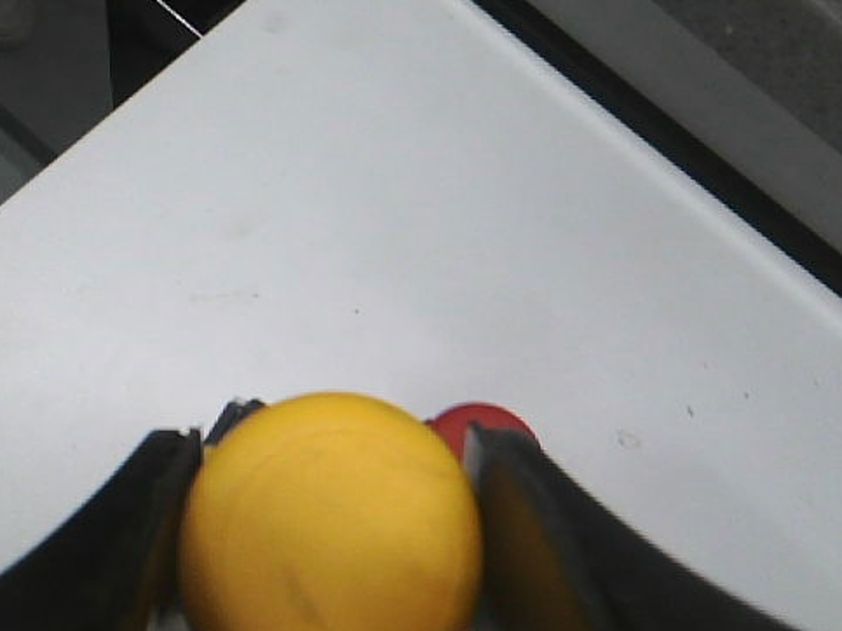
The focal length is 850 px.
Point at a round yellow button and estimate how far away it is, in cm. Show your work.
Position in the image: (330, 565)
Opposite edges: (180, 556), (480, 556)
Span in the image = 480 - 180 = 300 px
Physical span ~ 3.7 cm
Depth = focal length * physical span / span in the image = 850 * 3.7 / 300 = 10.5 cm
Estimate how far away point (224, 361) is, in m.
0.31
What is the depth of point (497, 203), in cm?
35.0
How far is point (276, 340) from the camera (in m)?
0.31
